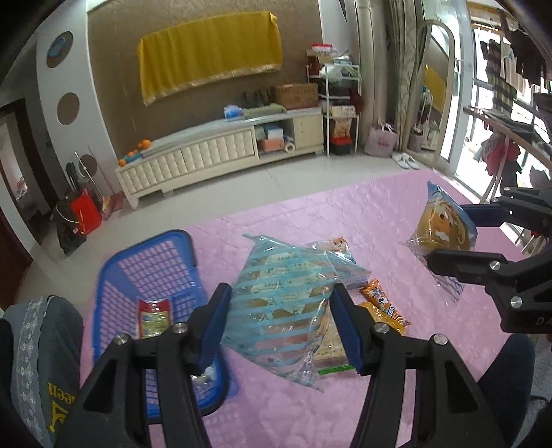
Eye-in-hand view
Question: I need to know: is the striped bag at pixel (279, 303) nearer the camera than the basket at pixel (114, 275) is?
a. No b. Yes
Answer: b.

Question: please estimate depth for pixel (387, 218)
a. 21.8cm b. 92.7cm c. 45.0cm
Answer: c.

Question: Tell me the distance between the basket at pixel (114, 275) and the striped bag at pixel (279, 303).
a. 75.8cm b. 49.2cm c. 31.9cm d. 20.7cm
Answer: c.

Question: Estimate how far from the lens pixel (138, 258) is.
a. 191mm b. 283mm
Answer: b.

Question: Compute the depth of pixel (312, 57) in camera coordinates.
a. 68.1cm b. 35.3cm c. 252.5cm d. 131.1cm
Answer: d.

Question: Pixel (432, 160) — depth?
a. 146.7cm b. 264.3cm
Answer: a.

